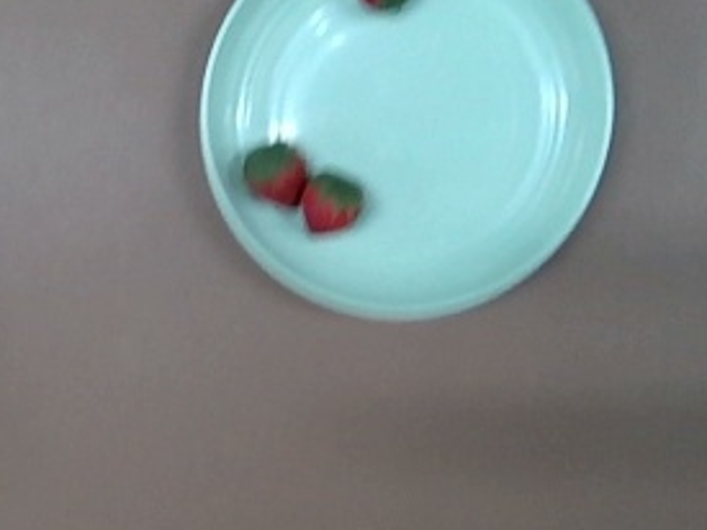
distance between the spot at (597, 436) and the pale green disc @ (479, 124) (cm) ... 17.3
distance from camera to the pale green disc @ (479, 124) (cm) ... 52.5
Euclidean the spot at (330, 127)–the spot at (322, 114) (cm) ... 0.8
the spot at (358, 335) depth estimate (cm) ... 53.7
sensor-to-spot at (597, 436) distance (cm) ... 54.4
